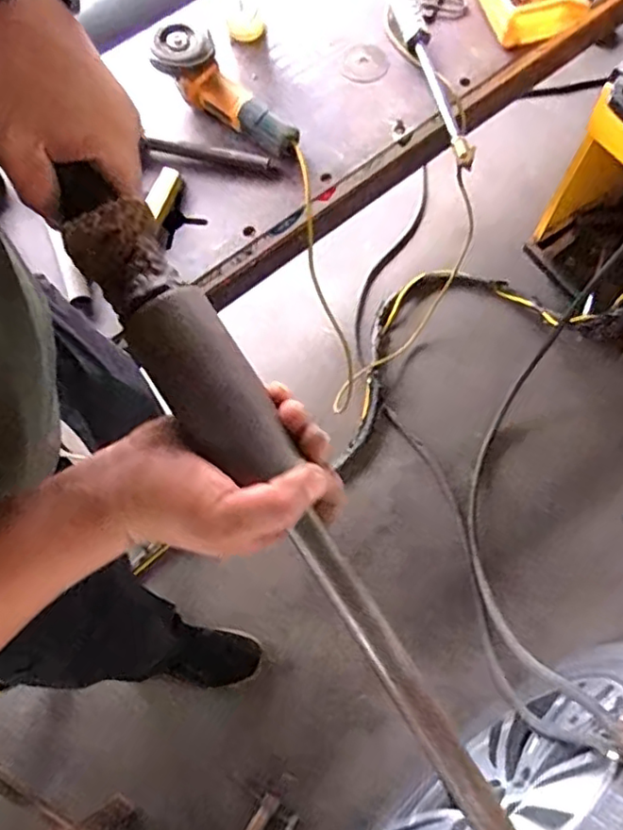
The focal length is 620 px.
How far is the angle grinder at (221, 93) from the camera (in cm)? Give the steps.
Opposite edges: (161, 27), (281, 158)
Physical size ≈ 30.8 cm
Size in the image = √((281 - 161)² + (158 - 27)²) = 178 px
Depth = focal length × physical size / size in the image = 620 × 30.8 / 178 = 107.3 cm
